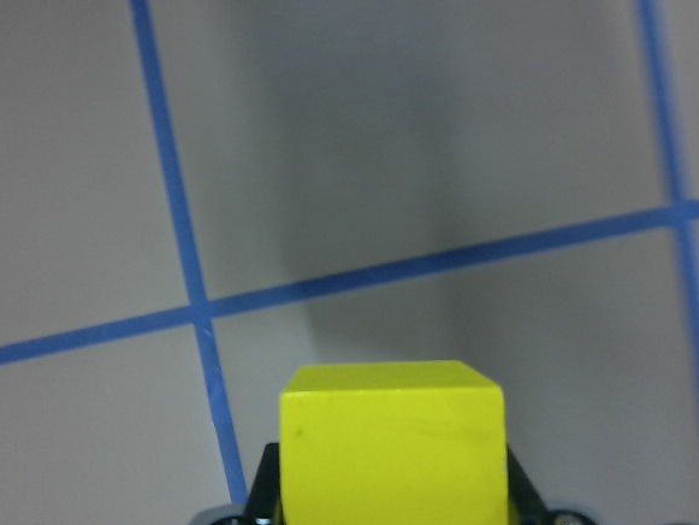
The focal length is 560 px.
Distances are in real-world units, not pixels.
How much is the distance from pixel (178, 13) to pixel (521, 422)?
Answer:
About 260 mm.
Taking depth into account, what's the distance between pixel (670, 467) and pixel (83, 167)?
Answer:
About 326 mm.
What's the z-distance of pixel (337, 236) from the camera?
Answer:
About 278 mm.
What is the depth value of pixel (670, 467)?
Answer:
About 270 mm.
